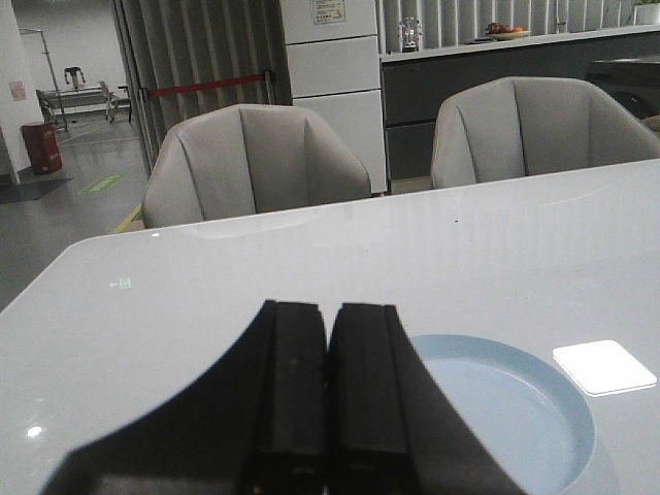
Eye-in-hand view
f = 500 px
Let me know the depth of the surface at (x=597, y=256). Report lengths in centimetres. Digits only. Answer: 60.0
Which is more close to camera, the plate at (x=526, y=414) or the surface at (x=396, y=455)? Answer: surface at (x=396, y=455)
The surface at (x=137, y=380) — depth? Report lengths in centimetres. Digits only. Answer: 46.6
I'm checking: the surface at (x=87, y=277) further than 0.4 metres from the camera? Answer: Yes
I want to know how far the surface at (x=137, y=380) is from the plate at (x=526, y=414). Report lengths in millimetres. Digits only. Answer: 333
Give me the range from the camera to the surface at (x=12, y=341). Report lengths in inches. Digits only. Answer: 22.1
